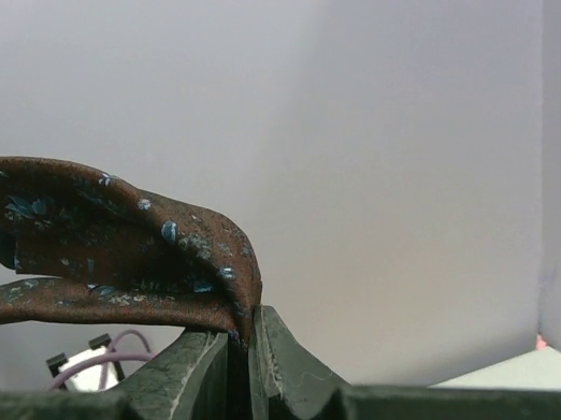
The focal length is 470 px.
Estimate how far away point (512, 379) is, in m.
0.897
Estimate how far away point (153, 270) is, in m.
0.146
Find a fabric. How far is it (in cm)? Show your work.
Pixel: (144, 257)
Edge pixels: (58, 161), (60, 322)
Size in pixels = √((60 − 58)² + (322 − 161)²) = 161 px
Physical size ≈ 4.9 cm
Depth = focal length × physical size ÷ size in pixels = 470 × 4.9 ÷ 161 = 14.3 cm
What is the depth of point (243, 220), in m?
0.770
